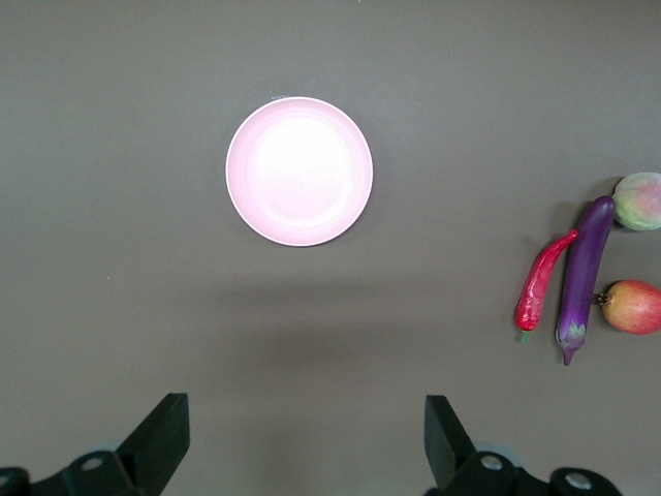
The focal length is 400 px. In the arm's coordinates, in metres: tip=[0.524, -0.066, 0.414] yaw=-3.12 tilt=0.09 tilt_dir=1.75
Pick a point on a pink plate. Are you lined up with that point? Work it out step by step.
Pink plate: at (300, 159)
Spot straight below the gripper: (322, 243)
Gap right in the picture: about -0.027 m
Gap up in the picture: about 0.118 m
Picture right, in the arm's axes = (cos(yaw), sin(yaw)) = (cos(-3.12), sin(-3.12)) = (-1.000, -0.022)
Picture up, in the arm's axes = (-sin(yaw), cos(yaw)) = (0.022, -1.000)
Move = gap right * picture right + gap up * picture up = -0.027 * (-1.000, -0.022) + 0.118 * (0.022, -1.000) = (0.030, -0.117) m
Goal = tip + move = (0.524, -0.066) + (0.030, -0.117) = (0.554, -0.183) m
Distance to move = sqrt(0.030^2 + (-0.117)^2) = 0.121 m
Lined up (within 0.02 m)? 0.121 >= 0.02, so no
